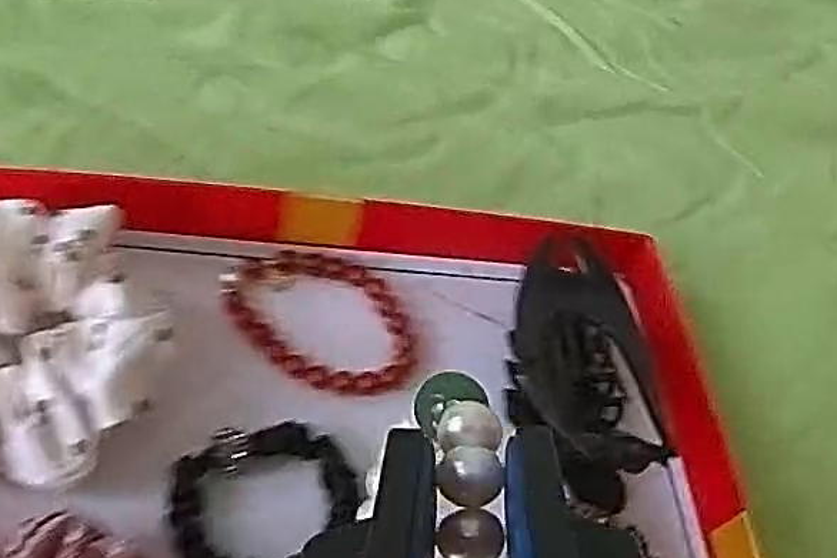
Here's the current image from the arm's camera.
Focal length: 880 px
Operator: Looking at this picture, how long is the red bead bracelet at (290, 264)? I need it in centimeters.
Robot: 7 centimeters.
